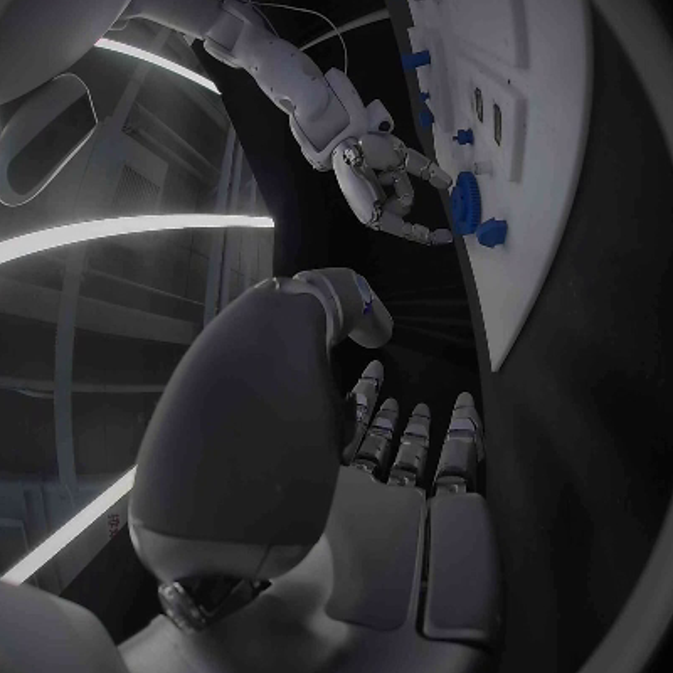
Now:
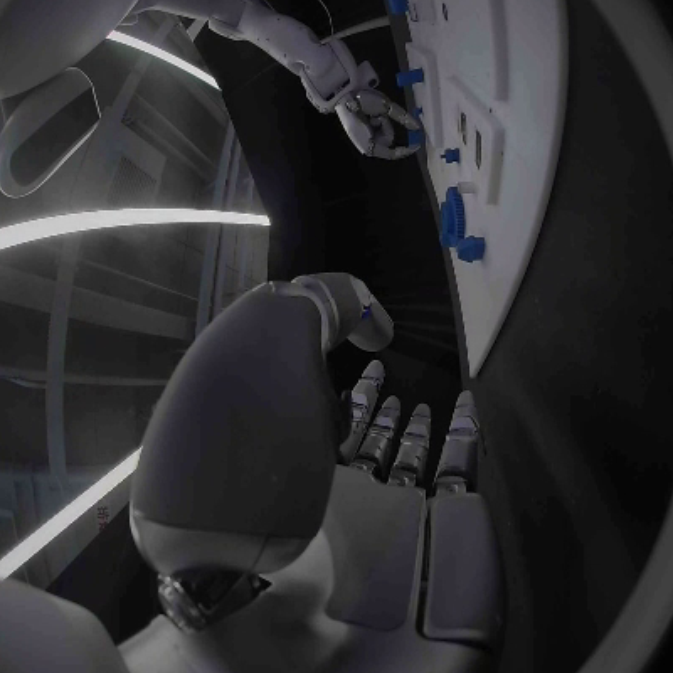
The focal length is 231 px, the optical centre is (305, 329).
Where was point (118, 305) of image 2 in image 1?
[124, 313]
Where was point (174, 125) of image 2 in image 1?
[175, 131]
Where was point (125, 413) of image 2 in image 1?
[134, 420]
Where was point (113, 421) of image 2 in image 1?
[122, 429]
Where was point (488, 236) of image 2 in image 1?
[511, 217]
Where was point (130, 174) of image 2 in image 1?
[132, 182]
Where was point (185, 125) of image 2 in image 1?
[186, 131]
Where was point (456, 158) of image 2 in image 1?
[470, 140]
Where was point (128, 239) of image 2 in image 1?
[133, 247]
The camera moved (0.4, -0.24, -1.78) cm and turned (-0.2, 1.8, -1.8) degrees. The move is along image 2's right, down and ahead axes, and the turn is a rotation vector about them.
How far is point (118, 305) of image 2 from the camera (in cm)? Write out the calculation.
Match in image 1: (124, 313)
Lens distortion: too large to triangulate
Depth ~ 155.8 cm
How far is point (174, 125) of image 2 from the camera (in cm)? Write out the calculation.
Match in image 1: (175, 131)
Lens distortion: too large to triangulate
Depth ~ 206.7 cm
